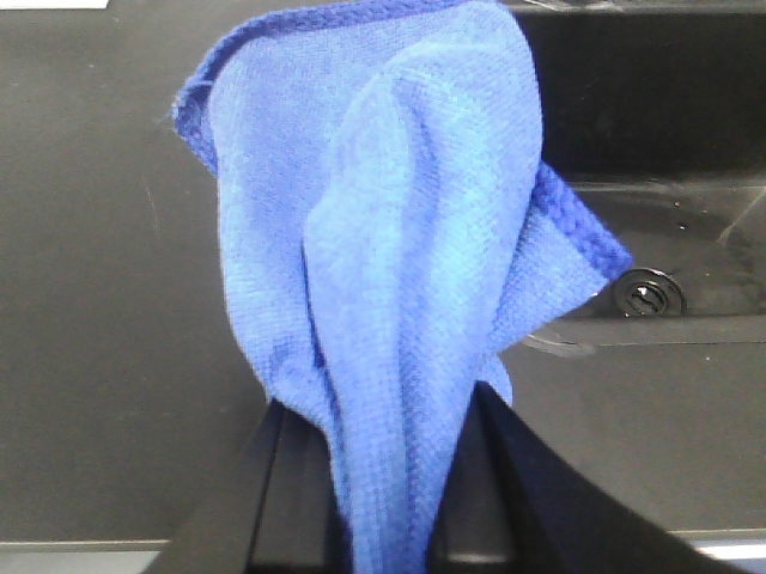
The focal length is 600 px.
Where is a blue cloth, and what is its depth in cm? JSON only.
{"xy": [402, 238], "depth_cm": 10.3}
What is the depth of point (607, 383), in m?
0.400
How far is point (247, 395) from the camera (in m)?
0.393
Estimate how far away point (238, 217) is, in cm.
11.7
